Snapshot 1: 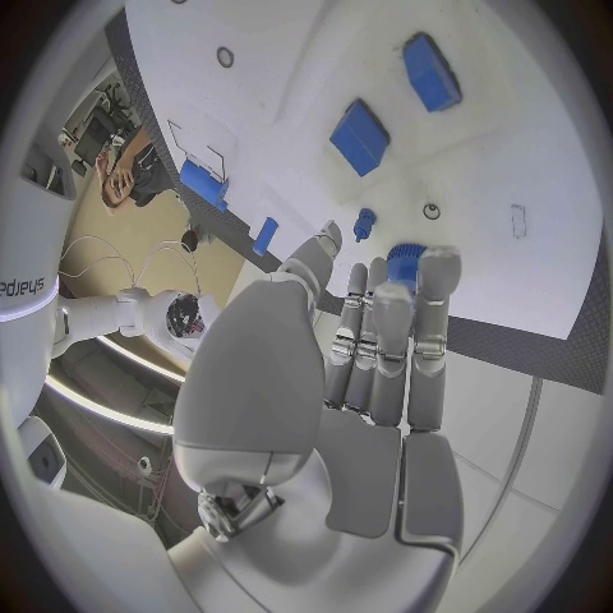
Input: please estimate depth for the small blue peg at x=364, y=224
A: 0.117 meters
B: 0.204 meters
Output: A
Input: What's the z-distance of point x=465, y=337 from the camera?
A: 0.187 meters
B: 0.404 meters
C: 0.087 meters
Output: A
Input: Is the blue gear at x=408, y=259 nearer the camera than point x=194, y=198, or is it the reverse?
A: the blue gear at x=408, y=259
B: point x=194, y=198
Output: A
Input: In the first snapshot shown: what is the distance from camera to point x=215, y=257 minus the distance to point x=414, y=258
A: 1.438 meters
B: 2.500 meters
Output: B
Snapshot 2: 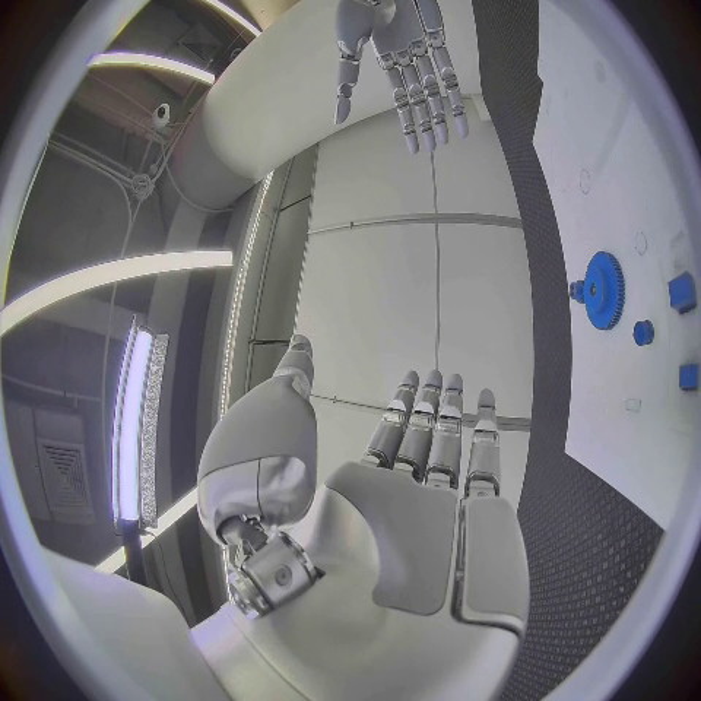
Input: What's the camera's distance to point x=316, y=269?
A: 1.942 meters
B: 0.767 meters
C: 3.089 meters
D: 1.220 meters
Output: D
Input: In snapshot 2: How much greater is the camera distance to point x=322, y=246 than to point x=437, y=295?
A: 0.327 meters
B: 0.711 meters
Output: A
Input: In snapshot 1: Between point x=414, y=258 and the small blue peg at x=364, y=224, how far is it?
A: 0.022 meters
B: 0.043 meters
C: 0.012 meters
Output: B
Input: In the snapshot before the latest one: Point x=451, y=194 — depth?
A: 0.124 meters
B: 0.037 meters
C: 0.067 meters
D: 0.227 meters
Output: C
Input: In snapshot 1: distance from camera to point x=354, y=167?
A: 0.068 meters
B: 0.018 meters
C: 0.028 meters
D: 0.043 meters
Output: A
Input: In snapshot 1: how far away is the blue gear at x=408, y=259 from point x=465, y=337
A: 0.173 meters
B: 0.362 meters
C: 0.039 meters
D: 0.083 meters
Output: A
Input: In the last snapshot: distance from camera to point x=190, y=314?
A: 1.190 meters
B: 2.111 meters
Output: A
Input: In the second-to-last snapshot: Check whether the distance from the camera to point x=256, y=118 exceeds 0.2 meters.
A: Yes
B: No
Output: B
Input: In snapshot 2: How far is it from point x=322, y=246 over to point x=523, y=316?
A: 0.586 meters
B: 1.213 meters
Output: B
